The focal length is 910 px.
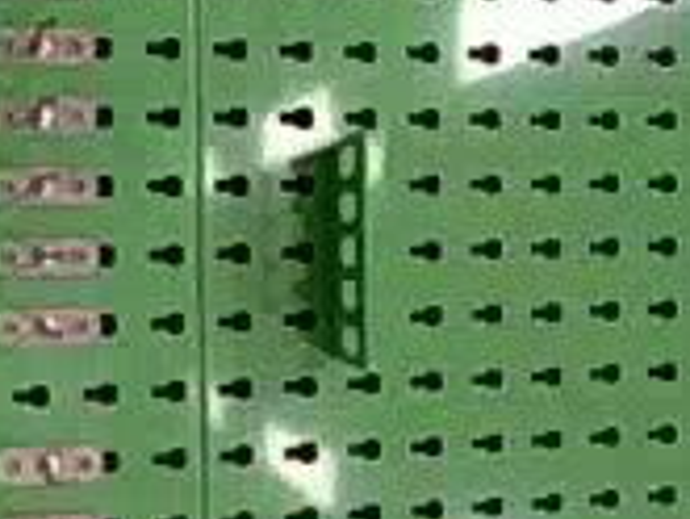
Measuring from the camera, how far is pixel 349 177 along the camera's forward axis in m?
0.709

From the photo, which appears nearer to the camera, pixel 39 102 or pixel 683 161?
pixel 39 102

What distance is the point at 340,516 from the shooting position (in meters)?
0.750

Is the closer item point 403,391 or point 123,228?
point 123,228

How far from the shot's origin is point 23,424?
0.661m

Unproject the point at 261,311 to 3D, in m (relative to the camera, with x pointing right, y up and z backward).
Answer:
(-0.069, -0.042, -0.727)

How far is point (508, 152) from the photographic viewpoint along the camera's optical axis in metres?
0.802

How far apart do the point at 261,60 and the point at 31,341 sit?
0.287m

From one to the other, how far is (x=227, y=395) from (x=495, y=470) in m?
0.238

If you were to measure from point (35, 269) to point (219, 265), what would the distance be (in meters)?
0.145

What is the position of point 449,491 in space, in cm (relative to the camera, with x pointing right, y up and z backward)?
(8.2, -19.4, -78.3)

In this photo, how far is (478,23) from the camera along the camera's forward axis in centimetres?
79.4

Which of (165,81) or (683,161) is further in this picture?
(683,161)

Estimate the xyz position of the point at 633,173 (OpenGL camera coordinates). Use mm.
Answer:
(235, 72, -842)

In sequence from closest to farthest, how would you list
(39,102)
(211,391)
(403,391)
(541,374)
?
(39,102), (211,391), (403,391), (541,374)

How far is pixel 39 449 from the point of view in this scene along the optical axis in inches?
26.12

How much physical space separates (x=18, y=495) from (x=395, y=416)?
311 millimetres

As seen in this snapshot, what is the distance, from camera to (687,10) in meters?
0.860

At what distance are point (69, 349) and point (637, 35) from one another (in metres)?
0.547

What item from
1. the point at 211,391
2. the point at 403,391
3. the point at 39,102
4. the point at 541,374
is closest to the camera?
the point at 39,102

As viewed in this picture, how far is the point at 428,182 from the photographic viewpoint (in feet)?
2.588

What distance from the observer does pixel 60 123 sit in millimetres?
674

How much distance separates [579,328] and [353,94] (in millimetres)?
277
